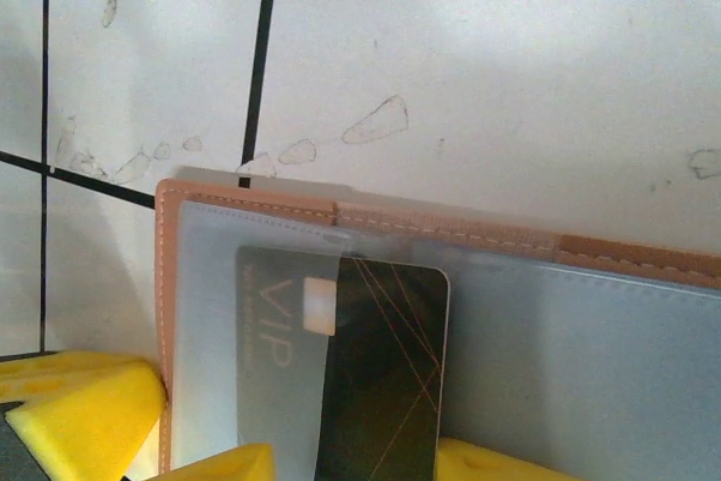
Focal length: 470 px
<question>Which gripper-frame move puts the fingers right at the black VIP credit card at (x=385, y=396), in centimeters? Digits only. Count right and up and forward as positive.</question>
<answer>0.6, 1.8, 0.0</answer>
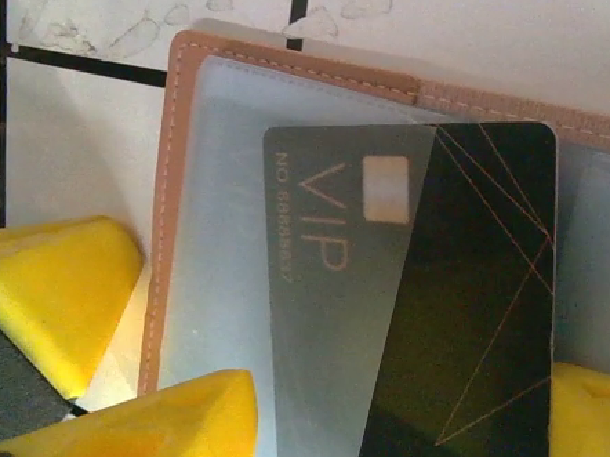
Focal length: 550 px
<question>Which gripper-frame move puts the fingers right at the pink holder at (x=184, y=205), in centimeters? Digits only. Use signs: + is right and up and forward.</question>
<answer>-4.7, 1.4, 4.4</answer>
